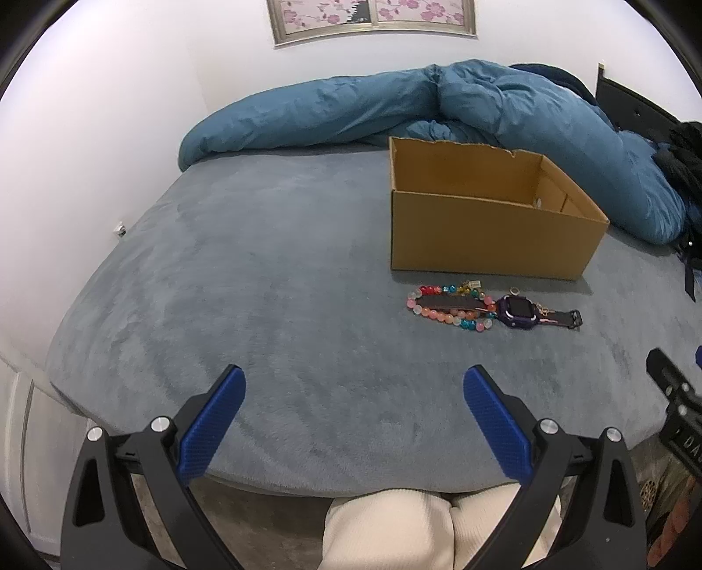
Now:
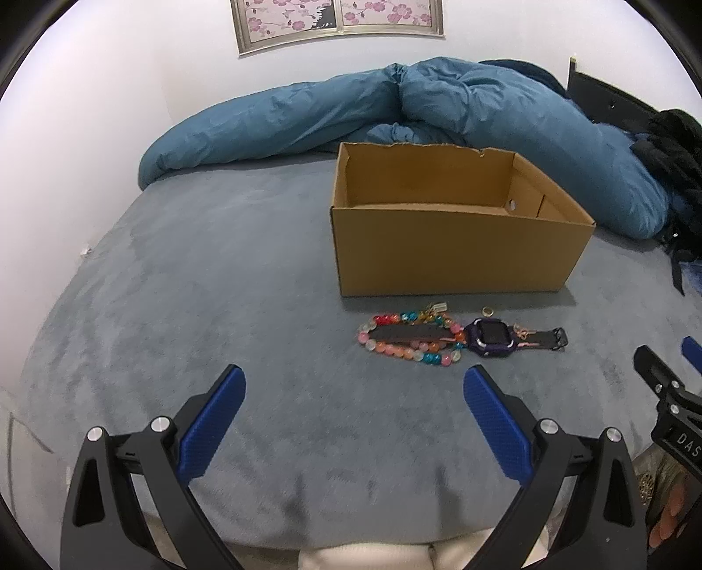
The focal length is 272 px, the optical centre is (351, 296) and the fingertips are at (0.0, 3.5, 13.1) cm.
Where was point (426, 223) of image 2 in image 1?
[469, 211]
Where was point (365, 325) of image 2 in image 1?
[412, 293]
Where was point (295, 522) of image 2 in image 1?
[345, 463]
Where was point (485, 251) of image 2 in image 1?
[515, 238]
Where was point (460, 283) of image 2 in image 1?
[492, 265]
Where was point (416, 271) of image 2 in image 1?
[457, 251]
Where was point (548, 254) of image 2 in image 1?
[567, 245]
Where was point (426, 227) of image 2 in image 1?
[469, 215]
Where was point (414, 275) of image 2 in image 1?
[455, 255]
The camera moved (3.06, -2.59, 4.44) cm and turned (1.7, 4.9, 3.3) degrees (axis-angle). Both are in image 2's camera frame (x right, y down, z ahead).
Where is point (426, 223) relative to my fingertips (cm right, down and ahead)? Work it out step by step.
In image 1: (469, 211)
Lens distortion: too large to triangulate
Depth by eye ≈ 22.5 cm
Right of the camera ≈ 6.6 cm
Down from the camera ≈ -6.4 cm
From the fingertips = (right, down, depth) − fingertips = (6.6, -6.4, 22.5) − (0.0, 3.5, 13.1) = (6.6, -9.9, 9.4) cm
Between the fingers? no
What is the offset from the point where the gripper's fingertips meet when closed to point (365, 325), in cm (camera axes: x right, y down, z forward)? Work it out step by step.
In image 1: (412, 293)
Lens distortion: small
Without the rotation = (412, 293) rotated by (-1.7, -4.9, -3.3) degrees = (388, 298)
Parallax in y = 298 − 325 = -27 px
Pixels from centre = 298 − 296 = 2 px
Depth = (focal length × move down − pixels from centre × move ahead) / parallax = (272 × (-2.59) − 2 × 4.44) / (-27) = (-704.48 − 8.88) / (-27) = -713.36 / (-27) = 26.4 cm
Right of the camera = (x − centre x) × depth / focal length = (365 − 351) × 26.4 / 272 = 1.4 cm
Down from the camera = (y − centre y) × depth / focal length = (325 − 296) × 26.4 / 272 = 2.8 cm
From the fingertips = (right, down, depth) − fingertips = (1.4, 2.8, 26.4) − (0.0, 3.5, 13.1) = (1.4, -0.7, 13.3) cm
Between the fingers? no
